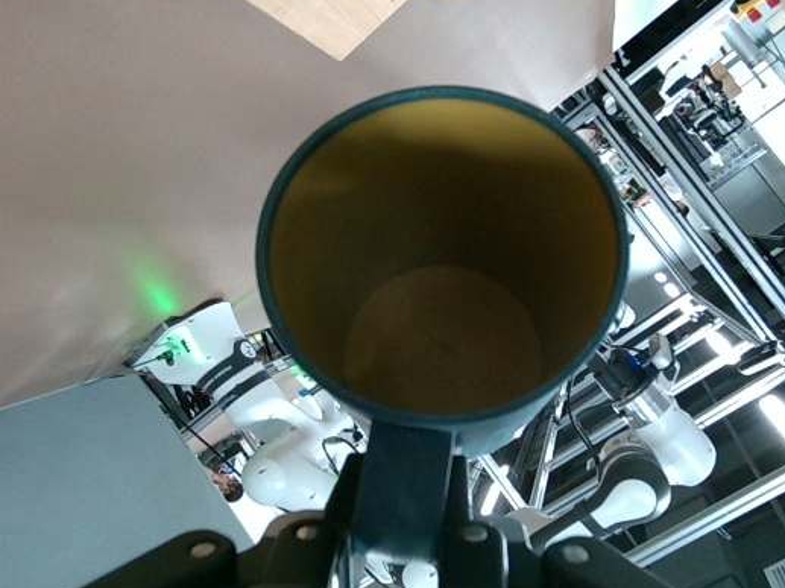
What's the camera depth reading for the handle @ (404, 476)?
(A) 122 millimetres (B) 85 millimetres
(A) 122 millimetres

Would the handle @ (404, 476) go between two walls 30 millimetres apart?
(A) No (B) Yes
(B) Yes

